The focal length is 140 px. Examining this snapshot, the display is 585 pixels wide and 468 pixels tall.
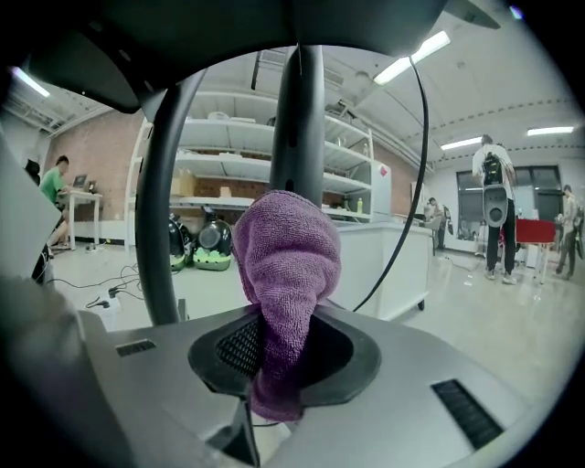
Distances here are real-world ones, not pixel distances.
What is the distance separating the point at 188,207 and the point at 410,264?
2.236 m

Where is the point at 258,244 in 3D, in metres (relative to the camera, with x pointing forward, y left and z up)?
(0.093, 0.022, -0.006)

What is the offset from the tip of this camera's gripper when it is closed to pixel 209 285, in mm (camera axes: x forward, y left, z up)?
(661, 493, -261)

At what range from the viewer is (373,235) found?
1.468 ft

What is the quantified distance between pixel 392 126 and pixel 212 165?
3721 millimetres

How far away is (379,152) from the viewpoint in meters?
2.693

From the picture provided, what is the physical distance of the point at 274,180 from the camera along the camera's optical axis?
0.385ft

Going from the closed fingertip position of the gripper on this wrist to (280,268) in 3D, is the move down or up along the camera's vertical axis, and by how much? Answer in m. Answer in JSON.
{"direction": "up", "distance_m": 0.032}

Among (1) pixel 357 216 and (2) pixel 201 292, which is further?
(1) pixel 357 216

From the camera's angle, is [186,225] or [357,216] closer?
[186,225]

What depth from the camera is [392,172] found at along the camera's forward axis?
287.3 centimetres

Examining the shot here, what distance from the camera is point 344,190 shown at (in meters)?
2.152

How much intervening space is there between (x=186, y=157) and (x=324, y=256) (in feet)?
5.209

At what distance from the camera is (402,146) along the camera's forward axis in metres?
2.552

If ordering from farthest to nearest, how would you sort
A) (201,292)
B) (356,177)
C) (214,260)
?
(356,177), (214,260), (201,292)

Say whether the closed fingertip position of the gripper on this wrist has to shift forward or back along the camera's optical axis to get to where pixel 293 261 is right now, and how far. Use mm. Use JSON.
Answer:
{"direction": "back", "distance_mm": 20}

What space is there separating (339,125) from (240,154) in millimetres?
1469

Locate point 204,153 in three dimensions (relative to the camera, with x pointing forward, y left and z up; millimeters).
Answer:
(1609, 1213, 1169)

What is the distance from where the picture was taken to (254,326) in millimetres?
79

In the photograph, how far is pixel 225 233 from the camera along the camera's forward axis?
1.043m

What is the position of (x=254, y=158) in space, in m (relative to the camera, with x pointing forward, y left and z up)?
(1.850, 0.518, 1.131)

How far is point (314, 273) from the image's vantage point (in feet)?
0.284

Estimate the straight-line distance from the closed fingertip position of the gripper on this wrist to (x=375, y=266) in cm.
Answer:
44.8

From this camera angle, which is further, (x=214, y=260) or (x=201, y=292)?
(x=214, y=260)

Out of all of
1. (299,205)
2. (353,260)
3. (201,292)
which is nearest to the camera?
(299,205)

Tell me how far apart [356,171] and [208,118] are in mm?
2247

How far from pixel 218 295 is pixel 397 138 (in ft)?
14.419
